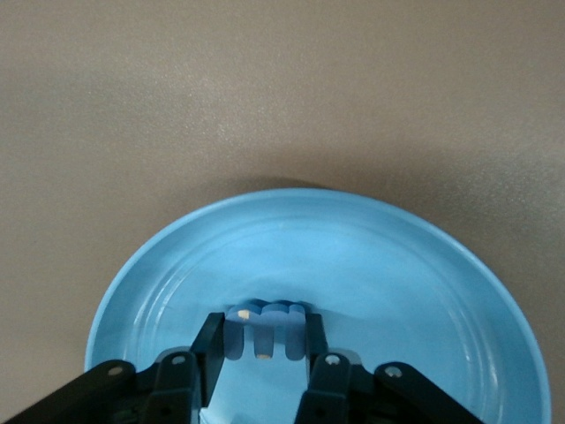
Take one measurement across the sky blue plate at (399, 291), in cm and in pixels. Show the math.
Actual span ≈ 16.2 cm
Edges: (123, 268), (527, 323)
Span in pixels = √((527 − 123)² + (323 − 268)²) = 408 px
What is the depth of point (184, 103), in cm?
15.6
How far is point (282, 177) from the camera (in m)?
0.16
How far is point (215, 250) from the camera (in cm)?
15.8
